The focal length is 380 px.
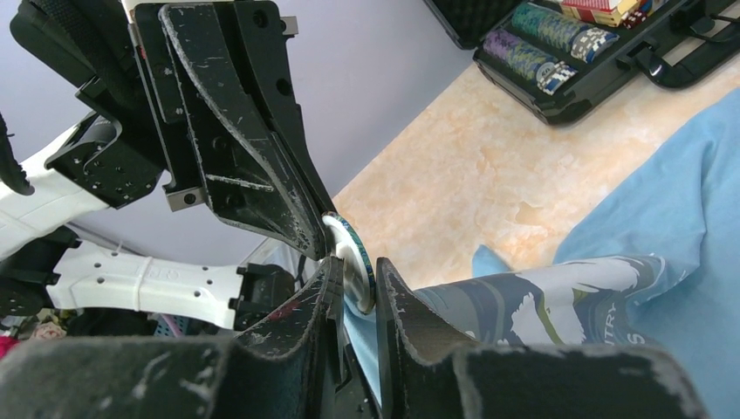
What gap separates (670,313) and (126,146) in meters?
0.429

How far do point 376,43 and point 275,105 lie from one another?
54.4 cm

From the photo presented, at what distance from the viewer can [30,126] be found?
1.860 ft

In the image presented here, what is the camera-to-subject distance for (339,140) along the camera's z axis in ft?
2.411

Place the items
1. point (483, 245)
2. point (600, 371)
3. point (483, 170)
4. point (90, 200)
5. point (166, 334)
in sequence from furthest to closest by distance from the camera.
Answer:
point (166, 334) → point (483, 170) → point (483, 245) → point (90, 200) → point (600, 371)

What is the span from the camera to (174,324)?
27.46 inches

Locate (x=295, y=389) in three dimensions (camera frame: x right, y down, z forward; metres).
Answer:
(-0.010, 0.023, 0.049)

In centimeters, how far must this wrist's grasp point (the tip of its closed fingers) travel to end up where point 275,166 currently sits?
5.3

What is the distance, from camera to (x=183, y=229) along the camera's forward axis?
74.2cm

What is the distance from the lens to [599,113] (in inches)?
17.49

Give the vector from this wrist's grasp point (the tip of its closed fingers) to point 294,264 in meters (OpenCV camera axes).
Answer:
(-0.136, 0.077, 0.550)

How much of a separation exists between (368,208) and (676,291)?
42.9 cm

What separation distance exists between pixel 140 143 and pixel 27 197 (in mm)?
130

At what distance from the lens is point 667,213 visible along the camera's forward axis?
0.340 meters

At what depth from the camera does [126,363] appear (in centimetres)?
3.2

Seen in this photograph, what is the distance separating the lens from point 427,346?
0.068m

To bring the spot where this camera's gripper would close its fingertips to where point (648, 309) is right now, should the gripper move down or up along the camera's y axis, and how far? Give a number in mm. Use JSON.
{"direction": "down", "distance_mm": 61}

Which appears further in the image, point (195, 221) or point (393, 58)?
point (195, 221)

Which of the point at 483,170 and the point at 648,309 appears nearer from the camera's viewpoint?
the point at 648,309

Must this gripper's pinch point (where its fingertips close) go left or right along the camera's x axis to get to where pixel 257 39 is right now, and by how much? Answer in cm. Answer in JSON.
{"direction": "left", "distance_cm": 4.7}

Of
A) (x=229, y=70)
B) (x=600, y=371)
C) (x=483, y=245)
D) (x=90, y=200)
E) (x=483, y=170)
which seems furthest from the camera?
(x=483, y=170)

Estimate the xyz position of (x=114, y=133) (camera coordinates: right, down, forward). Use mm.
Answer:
(-181, -55, 265)

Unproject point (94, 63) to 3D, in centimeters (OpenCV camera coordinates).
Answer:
(-15.5, -8.3, 20.9)

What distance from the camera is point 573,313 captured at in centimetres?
23.1

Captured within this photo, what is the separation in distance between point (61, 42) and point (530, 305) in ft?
0.989

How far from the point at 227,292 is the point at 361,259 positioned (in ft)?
1.170

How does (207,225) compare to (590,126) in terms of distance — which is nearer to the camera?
(590,126)
